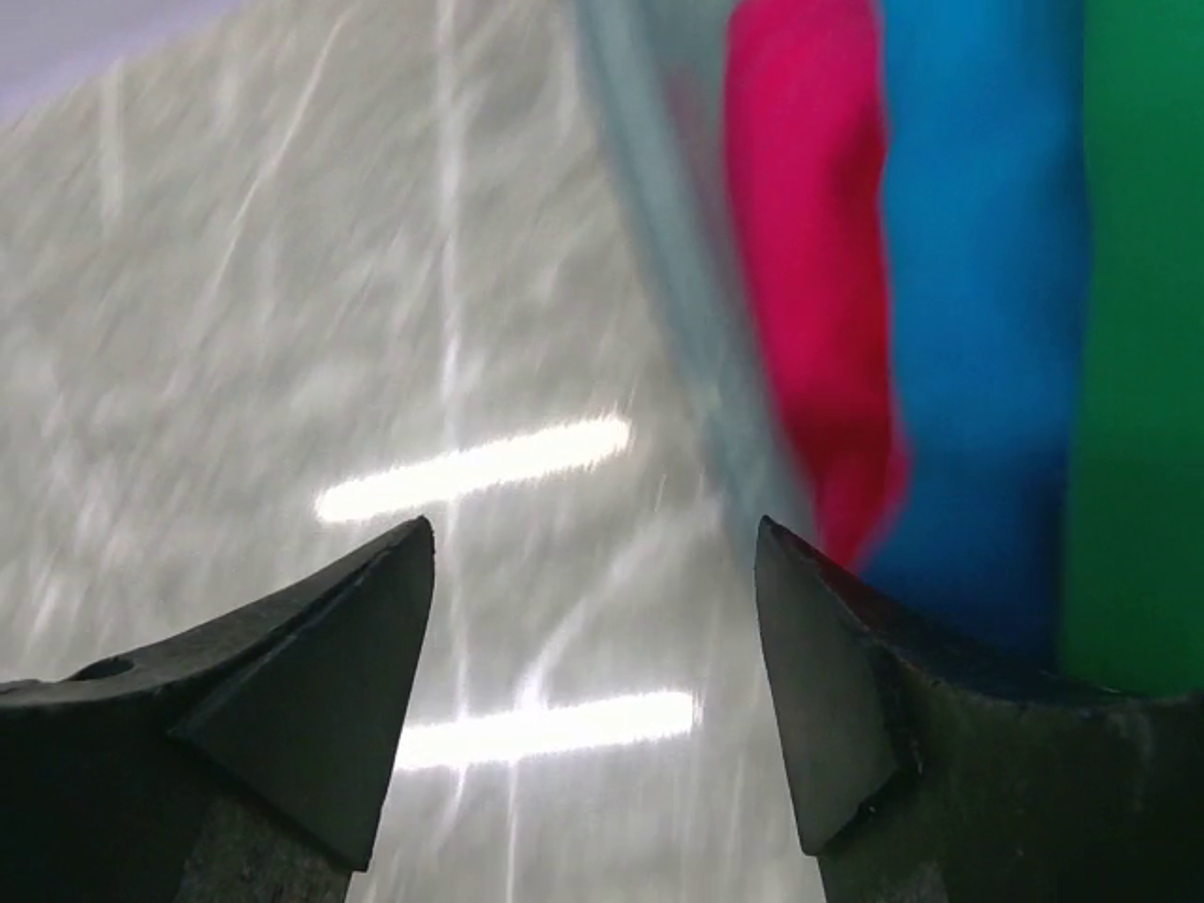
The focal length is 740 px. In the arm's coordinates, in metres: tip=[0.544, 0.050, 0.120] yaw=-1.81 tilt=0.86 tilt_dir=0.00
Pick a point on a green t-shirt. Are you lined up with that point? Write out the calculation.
Green t-shirt: at (1139, 283)
Going straight down, the gripper lands at: (682, 491)
Gap right in the picture: about 0.085 m
Gap up in the picture: about 0.042 m
Picture right, in the arm's axes = (cos(yaw), sin(yaw)) = (cos(-1.81), sin(-1.81)) = (-0.237, -0.972)
Picture up, in the arm's axes = (-sin(yaw), cos(yaw)) = (0.972, -0.237)
Move = gap right * picture right + gap up * picture up = 0.085 * (-0.237, -0.972) + 0.042 * (0.972, -0.237) = (0.021, -0.093) m
New position = tip + move = (0.544, 0.050) + (0.021, -0.093) = (0.565, -0.043) m
Distance to move = sqrt(0.021^2 + (-0.093)^2) = 0.095 m
Lined up (within 0.02 m)? 0.095 >= 0.02, so no
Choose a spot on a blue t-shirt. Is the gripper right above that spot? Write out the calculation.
Blue t-shirt: at (981, 283)
Going straight down, the gripper lands at: (682, 491)
Gap right in the picture: about 0.068 m
Gap up in the picture: about 0.045 m
Picture right, in the arm's axes = (cos(yaw), sin(yaw)) = (cos(-1.81), sin(-1.81)) = (-0.237, -0.972)
Picture up, in the arm's axes = (-sin(yaw), cos(yaw)) = (0.972, -0.237)
Move = gap right * picture right + gap up * picture up = 0.068 * (-0.237, -0.972) + 0.045 * (0.972, -0.237) = (0.028, -0.077) m
New position = tip + move = (0.544, 0.050) + (0.028, -0.077) = (0.572, -0.027) m
Distance to move = sqrt(0.028^2 + (-0.077)^2) = 0.082 m
Lined up (within 0.02 m)? 0.082 >= 0.02, so no
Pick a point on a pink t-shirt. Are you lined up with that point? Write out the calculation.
Pink t-shirt: at (809, 283)
Going straight down, the gripper lands at: (682, 491)
Gap right in the picture: about 0.042 m
Gap up in the picture: about 0.052 m
Picture right, in the arm's axes = (cos(yaw), sin(yaw)) = (cos(-1.81), sin(-1.81)) = (-0.237, -0.972)
Picture up, in the arm's axes = (-sin(yaw), cos(yaw)) = (0.972, -0.237)
Move = gap right * picture right + gap up * picture up = 0.042 * (-0.237, -0.972) + 0.052 * (0.972, -0.237) = (0.041, -0.053) m
New position = tip + move = (0.544, 0.050) + (0.041, -0.053) = (0.585, -0.003) m
Distance to move = sqrt(0.041^2 + (-0.053)^2) = 0.067 m
Lined up (within 0.02 m)? 0.067 >= 0.02, so no
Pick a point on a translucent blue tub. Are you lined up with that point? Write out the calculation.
Translucent blue tub: at (648, 226)
Going straight down, the gripper lands at: (682, 491)
Gap right in the picture: about -0.012 m
Gap up in the picture: about 0.086 m
Picture right, in the arm's axes = (cos(yaw), sin(yaw)) = (cos(-1.81), sin(-1.81)) = (-0.237, -0.972)
Picture up, in the arm's axes = (-sin(yaw), cos(yaw)) = (0.972, -0.237)
Move = gap right * picture right + gap up * picture up = -0.012 * (-0.237, -0.972) + 0.086 * (0.972, -0.237) = (0.086, -0.009) m
New position = tip + move = (0.544, 0.050) + (0.086, -0.009) = (0.630, 0.041) m
Distance to move = sqrt(0.086^2 + (-0.009)^2) = 0.086 m
Lined up (within 0.02 m)? 0.086 >= 0.02, so no
